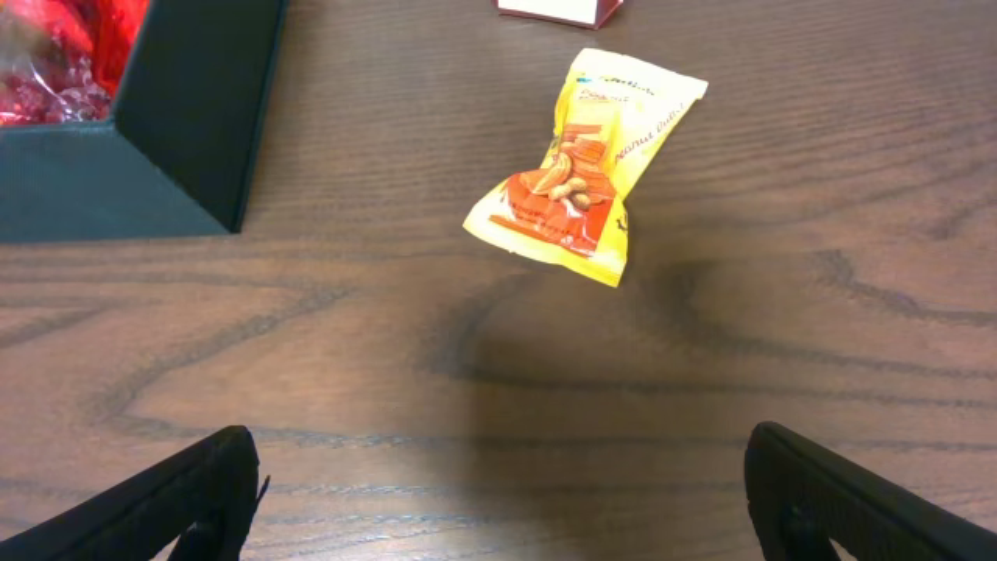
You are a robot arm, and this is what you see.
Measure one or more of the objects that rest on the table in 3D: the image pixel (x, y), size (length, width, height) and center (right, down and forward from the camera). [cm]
yellow snack packet: [616, 111], [12.1, 6.2, 3.8], [4.3, -5.5, 22.1] cm

